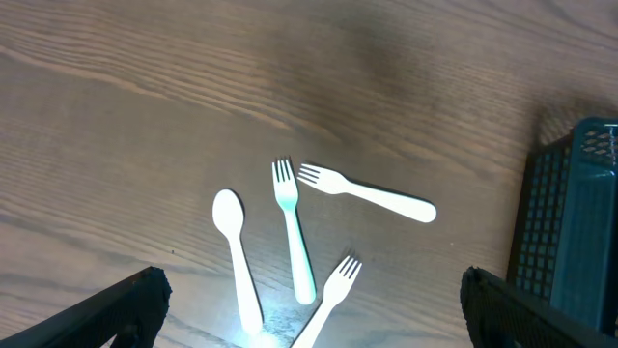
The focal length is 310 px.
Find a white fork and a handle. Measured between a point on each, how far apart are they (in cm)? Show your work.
White fork: pixel (319, 177), depth ≈ 36.2 cm
Handle: pixel (301, 267), depth ≈ 34.5 cm
Gap across the image ≈ 10.1 cm
Depth gap = 36.2 - 34.5 = 1.7 cm
Total distance = √(gap across the image² + depth gap²) = √(10.1² + 1.7²) = 10.2 cm
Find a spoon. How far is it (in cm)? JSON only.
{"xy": [228, 216], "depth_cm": 35.7}
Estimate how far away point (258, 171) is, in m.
0.37
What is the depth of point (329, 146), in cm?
37.0
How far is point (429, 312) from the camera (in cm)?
34.2
